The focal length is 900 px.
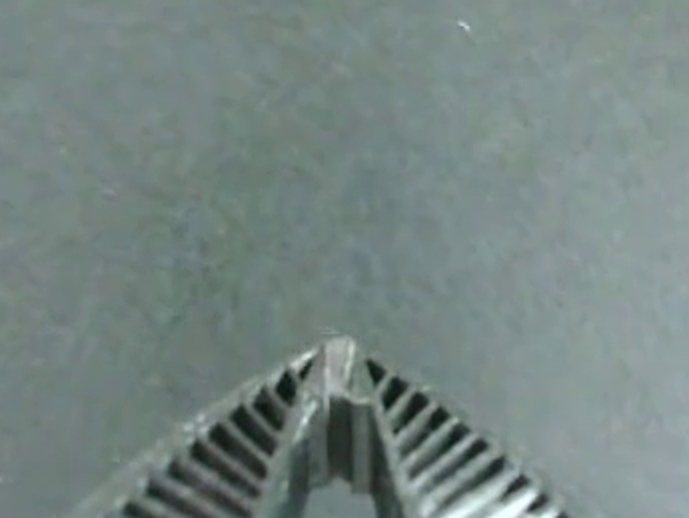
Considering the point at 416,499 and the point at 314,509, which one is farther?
the point at 314,509

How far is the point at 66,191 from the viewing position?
179mm

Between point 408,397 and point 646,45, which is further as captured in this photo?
point 646,45

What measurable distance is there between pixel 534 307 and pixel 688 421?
3.9cm

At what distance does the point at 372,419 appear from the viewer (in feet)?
0.365

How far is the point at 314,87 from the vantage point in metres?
0.194

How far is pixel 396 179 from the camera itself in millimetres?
189

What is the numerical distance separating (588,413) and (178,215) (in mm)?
90

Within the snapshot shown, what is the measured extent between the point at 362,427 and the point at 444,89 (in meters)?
0.104

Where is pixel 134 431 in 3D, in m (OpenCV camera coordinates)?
(-0.037, 0.030, 0.166)

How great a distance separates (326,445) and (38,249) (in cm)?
8.2

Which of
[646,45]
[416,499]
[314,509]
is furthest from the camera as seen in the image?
[646,45]

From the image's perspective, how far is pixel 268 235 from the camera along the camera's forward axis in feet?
0.595

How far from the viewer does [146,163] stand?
0.183m

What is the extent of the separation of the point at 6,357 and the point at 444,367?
0.080 metres

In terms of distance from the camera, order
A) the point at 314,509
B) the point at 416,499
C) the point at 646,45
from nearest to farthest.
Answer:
the point at 416,499, the point at 314,509, the point at 646,45

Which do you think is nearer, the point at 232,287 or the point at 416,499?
the point at 416,499

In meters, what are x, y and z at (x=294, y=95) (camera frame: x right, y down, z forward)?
(-0.010, -0.035, 0.192)

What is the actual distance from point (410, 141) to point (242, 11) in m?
0.046

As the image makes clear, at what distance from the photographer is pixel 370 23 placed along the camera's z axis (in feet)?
0.659

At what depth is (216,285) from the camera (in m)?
0.177

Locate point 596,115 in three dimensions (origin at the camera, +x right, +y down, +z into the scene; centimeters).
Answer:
(5.7, -3.3, 20.1)

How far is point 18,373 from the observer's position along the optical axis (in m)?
0.167
